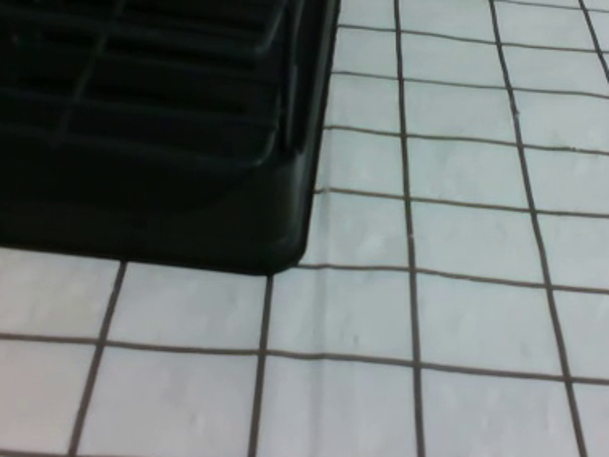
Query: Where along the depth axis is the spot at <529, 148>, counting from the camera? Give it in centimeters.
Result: Roughly 43.0 centimeters from the viewpoint.
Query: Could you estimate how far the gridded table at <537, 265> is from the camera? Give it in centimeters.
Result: That's 37.8 centimeters.
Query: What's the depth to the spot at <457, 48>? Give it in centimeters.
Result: Roughly 48.4 centimeters from the viewpoint.
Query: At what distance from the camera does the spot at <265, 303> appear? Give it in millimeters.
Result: 352 millimeters or so.
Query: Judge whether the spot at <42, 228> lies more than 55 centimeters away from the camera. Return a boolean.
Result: False
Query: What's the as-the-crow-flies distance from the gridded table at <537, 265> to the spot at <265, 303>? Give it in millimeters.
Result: Roughly 110 millimeters.
